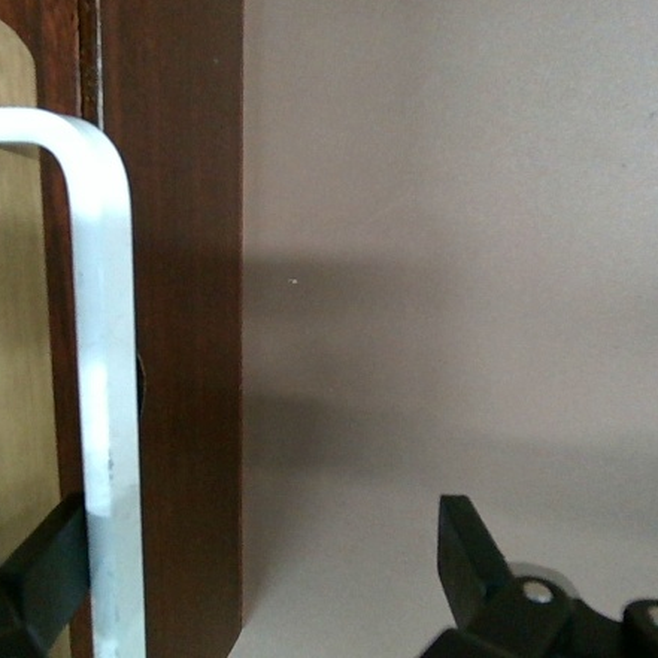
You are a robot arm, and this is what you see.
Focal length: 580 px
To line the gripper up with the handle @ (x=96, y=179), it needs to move 3cm to the left.
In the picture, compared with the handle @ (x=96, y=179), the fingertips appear lower.
